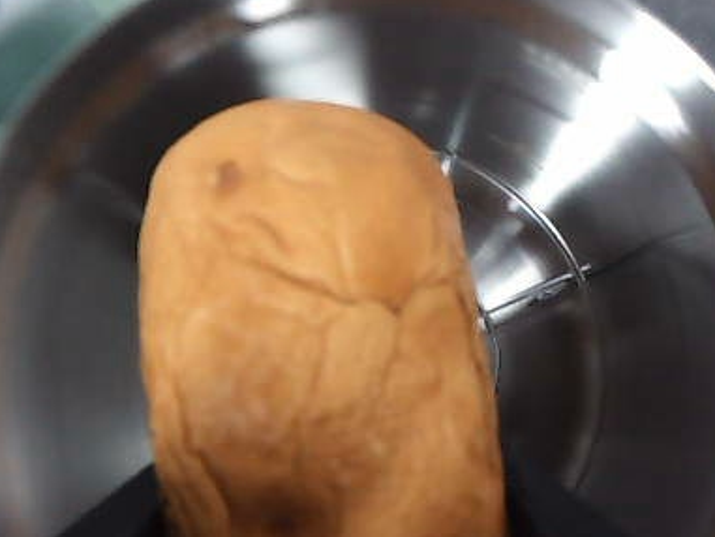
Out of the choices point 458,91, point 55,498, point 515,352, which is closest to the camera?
point 55,498

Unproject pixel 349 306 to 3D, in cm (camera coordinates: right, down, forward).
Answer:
(-0.1, 0.5, 10.1)

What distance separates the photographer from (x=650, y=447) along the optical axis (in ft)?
0.569

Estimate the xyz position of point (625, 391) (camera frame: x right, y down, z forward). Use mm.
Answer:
(58, 26, 183)

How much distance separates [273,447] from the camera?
0.098m

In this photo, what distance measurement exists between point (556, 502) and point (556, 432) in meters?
0.098

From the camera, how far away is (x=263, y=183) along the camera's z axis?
0.106m

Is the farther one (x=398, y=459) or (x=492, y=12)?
(x=492, y=12)

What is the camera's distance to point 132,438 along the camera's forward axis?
0.578ft

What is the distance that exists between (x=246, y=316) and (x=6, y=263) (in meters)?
0.079

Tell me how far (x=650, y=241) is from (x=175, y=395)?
0.113m

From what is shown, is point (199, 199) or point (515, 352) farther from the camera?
point (515, 352)

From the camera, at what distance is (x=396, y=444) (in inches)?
3.90

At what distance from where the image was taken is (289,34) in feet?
0.562

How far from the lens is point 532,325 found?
0.667 ft

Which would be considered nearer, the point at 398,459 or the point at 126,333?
the point at 398,459

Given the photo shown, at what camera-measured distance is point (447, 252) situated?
110 mm

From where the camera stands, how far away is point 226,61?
17.1cm

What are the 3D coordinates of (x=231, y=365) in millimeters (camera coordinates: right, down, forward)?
(-15, 11, 100)

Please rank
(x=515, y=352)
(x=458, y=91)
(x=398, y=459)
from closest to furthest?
1. (x=398, y=459)
2. (x=458, y=91)
3. (x=515, y=352)

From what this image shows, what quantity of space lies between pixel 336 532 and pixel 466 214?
0.120 meters

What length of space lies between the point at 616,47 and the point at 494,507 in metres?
0.093
